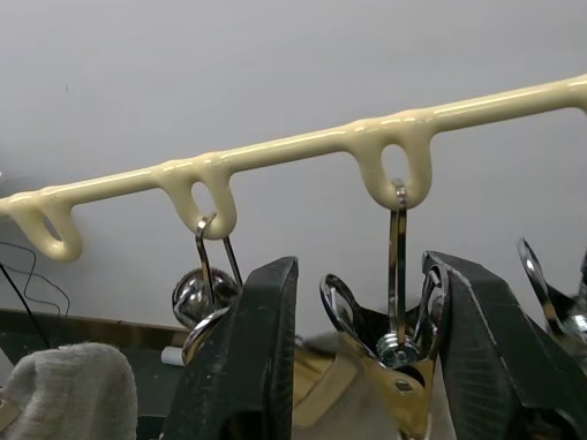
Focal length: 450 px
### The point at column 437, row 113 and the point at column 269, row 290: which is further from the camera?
The point at column 437, row 113.

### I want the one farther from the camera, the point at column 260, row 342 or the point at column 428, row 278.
The point at column 428, row 278.

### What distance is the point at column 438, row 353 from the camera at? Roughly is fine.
Approximately 4in.

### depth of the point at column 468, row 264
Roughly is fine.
Approximately 4in.

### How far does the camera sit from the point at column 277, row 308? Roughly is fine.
Approximately 3in.

